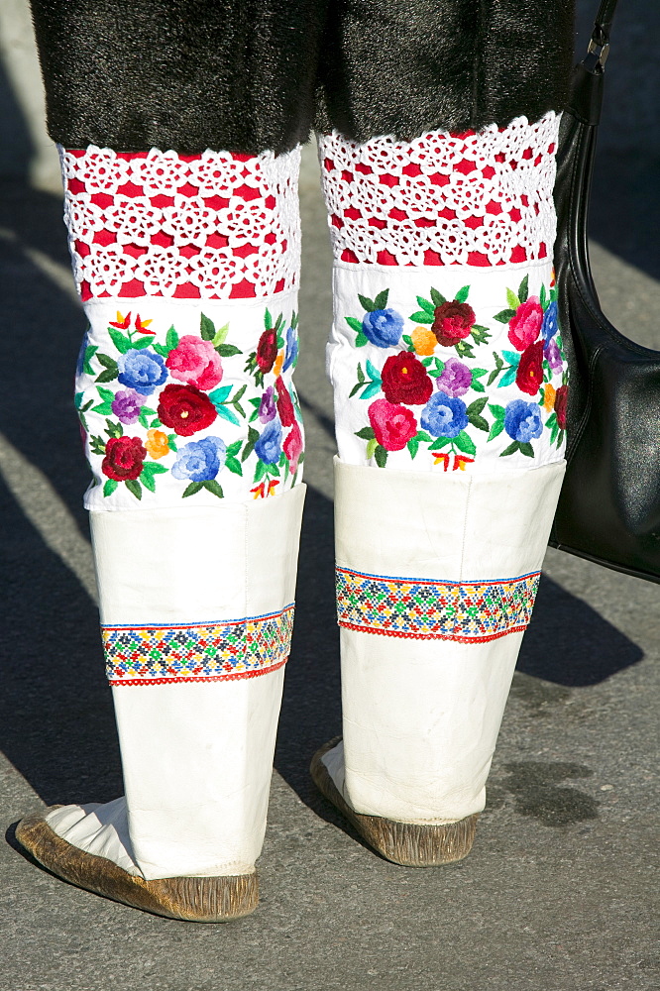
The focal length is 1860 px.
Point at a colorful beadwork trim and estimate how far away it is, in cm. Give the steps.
Location: (434, 605)
Opposite edges: (337, 604), (531, 609)
Size in pixels = √((531 - 337)² + (609 - 604)²) = 194 px
Physical size ≈ 16.0 cm
Depth = focal length × physical size / size in pixels = 1860 × 16.0 / 194 = 153.4 cm
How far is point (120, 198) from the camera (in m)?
1.377
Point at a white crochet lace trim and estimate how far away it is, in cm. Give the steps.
Location: (181, 222)
Opposite edges: (64, 218), (298, 228)
Size in pixels = √((298 - 64)² + (228 - 218)²) = 234 px
Physical size ≈ 17.5 cm
Depth = focal length × physical size / size in pixels = 1860 × 17.5 / 234 = 139.1 cm
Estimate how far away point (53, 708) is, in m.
1.871
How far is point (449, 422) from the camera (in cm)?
148.1
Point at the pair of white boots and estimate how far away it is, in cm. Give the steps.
Location: (383, 667)
Opposite edges: (42, 857), (561, 481)
Size in pixels = √((561 - 42)² + (857 - 481)²) = 641 px
Physical size ≈ 52.3 cm
Depth = focal length × physical size / size in pixels = 1860 × 52.3 / 641 = 151.8 cm
